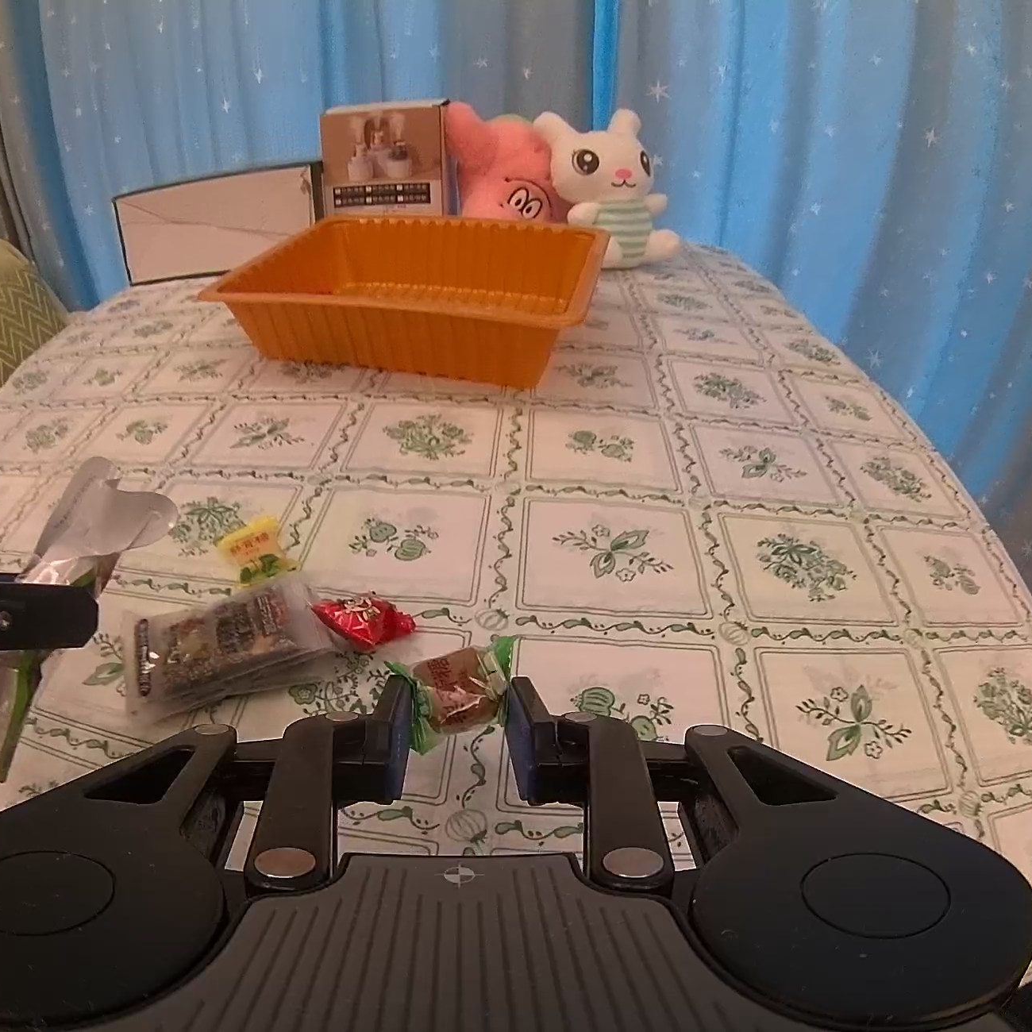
Q1. Suppose the red snack packet seen at (369, 621) were placed in the white rabbit plush's spot. Would it appear larger in the camera image than it does now?
A1. no

Q2. To make space for a caption beside the red snack packet seen at (369, 621), away from the white rabbit plush, should the image be padded on the left or right edge?
A2. left

Q3. Scanning the photo from top to bottom, which of the red snack packet seen at (369, 621) or the white rabbit plush would you reach last?
A3. the red snack packet

Q4. Suppose this photo were printed on window glass so it reads correctly from indoors. Seen from indoors, is the white rabbit plush to the right or left of the red snack packet seen at (369, 621)?
A4. right

Q5. With a gradient filter shading the upper part of the frame, which of the white rabbit plush or the red snack packet seen at (369, 621) receives heavier shading?
A5. the white rabbit plush

